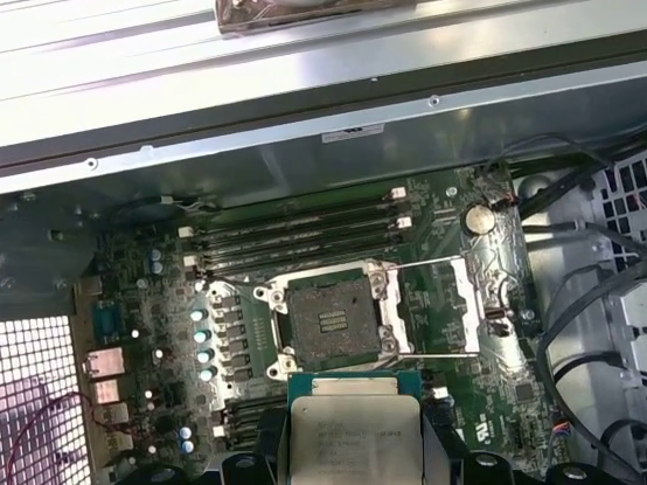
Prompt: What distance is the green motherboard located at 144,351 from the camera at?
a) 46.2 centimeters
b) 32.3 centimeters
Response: b) 32.3 centimeters

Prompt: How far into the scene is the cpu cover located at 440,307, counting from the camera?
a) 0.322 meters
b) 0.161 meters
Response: a) 0.322 meters

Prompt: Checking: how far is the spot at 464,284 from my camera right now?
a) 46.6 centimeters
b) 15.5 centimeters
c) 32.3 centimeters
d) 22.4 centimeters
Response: c) 32.3 centimeters

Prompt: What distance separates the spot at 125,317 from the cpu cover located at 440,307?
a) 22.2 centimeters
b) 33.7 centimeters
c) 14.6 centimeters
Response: a) 22.2 centimeters

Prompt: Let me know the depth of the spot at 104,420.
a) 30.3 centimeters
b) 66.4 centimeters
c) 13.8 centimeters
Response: a) 30.3 centimeters

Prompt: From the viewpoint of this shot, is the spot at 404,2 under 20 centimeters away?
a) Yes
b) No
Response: b) No

